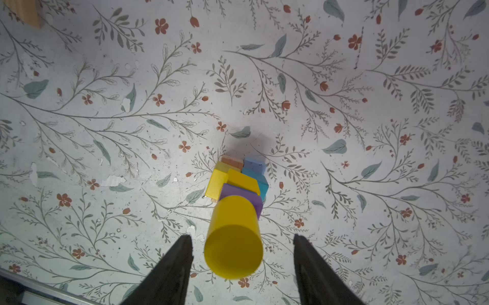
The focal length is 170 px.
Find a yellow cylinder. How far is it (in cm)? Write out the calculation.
Pixel: (233, 248)
Edge pixels: (205, 242), (259, 233)
Span in the image = √((259 - 205)² + (242 - 233)²) = 55 px
Real span ≈ 2.7 cm
Depth = focal length × real span / span in the image = 170 × 2.7 / 55 = 8.3 cm
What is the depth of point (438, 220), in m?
0.260
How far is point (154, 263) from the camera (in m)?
0.253
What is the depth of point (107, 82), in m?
0.209
